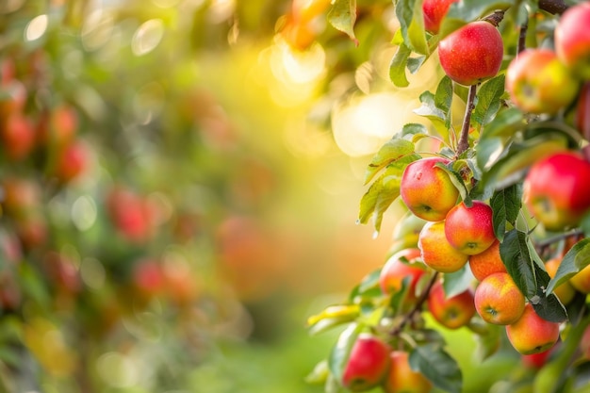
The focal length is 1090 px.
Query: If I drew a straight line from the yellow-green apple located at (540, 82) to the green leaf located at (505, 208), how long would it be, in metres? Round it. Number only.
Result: 0.2
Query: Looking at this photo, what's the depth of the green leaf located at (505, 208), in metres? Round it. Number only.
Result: 1.2
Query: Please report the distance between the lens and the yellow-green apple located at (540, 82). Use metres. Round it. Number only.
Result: 1.0
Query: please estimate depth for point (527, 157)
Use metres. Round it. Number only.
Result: 1.1
